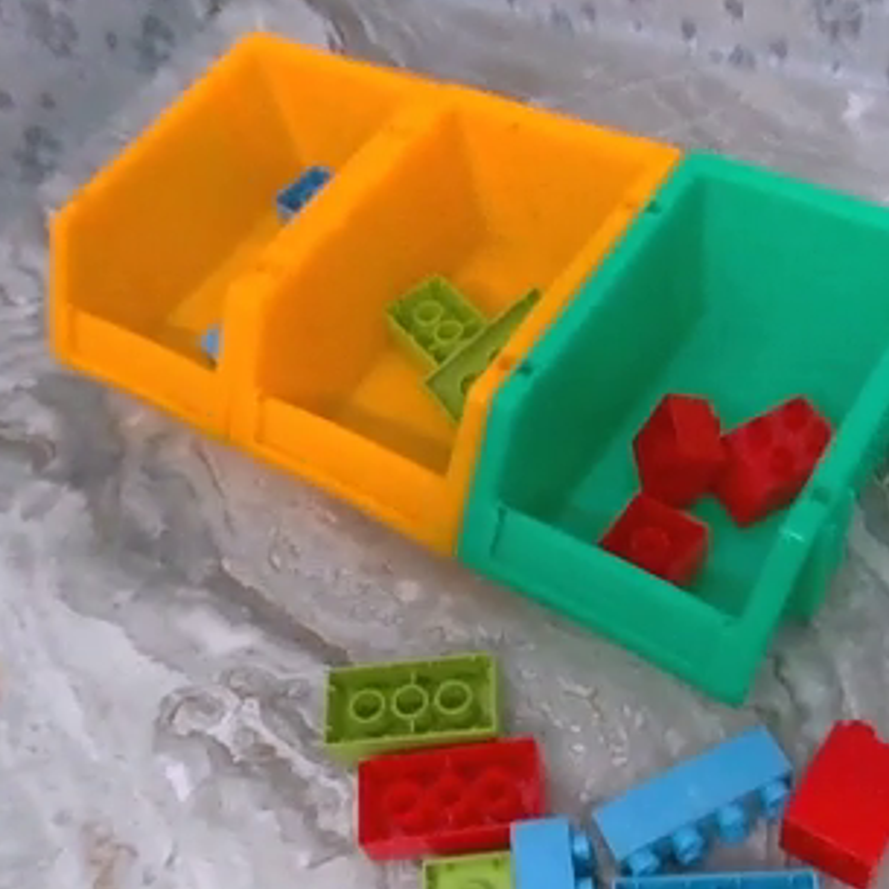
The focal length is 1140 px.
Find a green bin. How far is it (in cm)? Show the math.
Position in the image: (837, 220)
Endpoints: (597, 627), (830, 190)
Span in the image = sqrt((830 - 597)^2 + (627 - 190)^2) = 495 px
True span: about 18.5 cm
Distance from the camera = focal length * true span / span in the image = 1140 * 18.5 / 495 = 42.6 cm
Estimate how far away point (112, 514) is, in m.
0.514
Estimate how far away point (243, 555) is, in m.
0.488
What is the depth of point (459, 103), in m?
0.488
